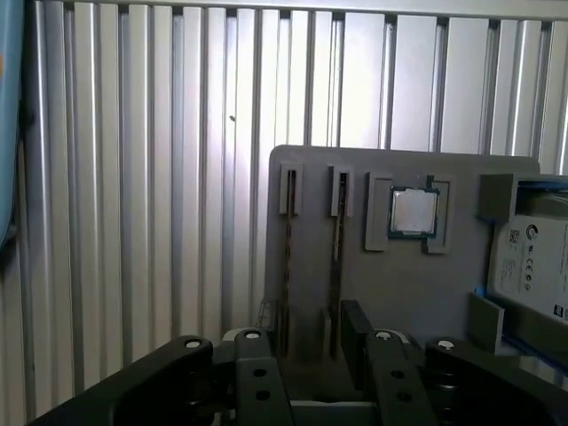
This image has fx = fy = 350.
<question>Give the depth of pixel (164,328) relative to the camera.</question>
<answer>280 millimetres</answer>
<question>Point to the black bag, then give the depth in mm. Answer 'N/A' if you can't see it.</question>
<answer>N/A</answer>
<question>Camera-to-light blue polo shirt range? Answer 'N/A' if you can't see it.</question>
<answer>N/A</answer>
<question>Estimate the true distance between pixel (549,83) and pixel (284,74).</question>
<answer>203 millimetres</answer>
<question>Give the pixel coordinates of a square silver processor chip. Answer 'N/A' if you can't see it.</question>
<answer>(413,213)</answer>
